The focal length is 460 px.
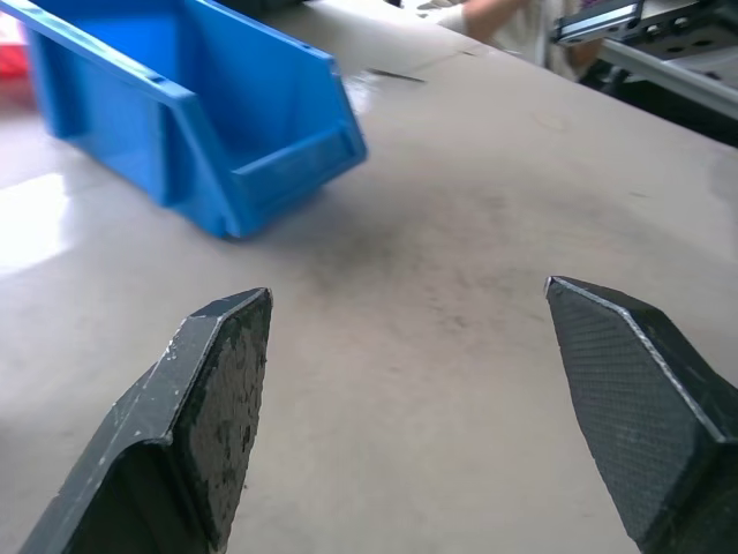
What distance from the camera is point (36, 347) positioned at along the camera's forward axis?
15.4cm

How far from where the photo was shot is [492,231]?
0.921ft

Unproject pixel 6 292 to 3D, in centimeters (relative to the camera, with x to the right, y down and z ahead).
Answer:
(-13.7, 0.5, 16.9)

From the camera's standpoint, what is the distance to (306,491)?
14.0 centimetres

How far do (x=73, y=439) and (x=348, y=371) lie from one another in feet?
0.305

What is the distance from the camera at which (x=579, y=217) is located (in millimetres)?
321

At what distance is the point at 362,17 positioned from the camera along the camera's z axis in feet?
1.834

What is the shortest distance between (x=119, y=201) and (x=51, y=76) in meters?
0.061

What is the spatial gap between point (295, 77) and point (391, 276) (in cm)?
11.8

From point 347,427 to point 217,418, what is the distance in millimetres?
99

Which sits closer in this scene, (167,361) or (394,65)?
(167,361)

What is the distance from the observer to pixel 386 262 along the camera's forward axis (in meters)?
0.234

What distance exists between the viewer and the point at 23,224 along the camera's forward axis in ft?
0.653

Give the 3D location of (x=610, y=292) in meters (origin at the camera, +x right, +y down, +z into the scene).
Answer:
(0.045, 0.003, 0.084)

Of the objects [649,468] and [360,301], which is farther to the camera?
[360,301]

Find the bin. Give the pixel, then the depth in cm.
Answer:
(172, 115), 17.8 cm

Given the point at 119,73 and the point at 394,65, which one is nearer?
the point at 119,73

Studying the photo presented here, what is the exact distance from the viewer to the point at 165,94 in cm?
16.6
